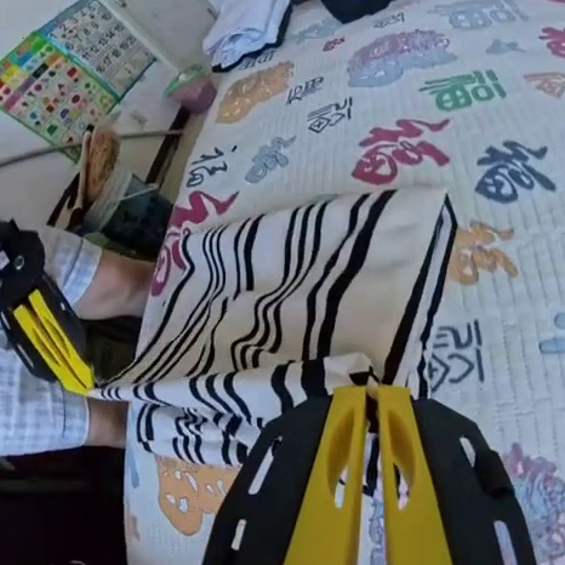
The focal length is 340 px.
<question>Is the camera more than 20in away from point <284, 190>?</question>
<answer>no</answer>
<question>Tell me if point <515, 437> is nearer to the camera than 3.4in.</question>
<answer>no</answer>
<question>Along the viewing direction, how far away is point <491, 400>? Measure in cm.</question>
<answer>17.7cm</answer>
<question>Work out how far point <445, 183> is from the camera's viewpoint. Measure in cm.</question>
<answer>27.4cm</answer>
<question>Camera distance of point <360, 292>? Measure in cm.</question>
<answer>25.9cm</answer>
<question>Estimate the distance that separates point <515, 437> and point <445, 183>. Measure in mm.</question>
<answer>215mm</answer>
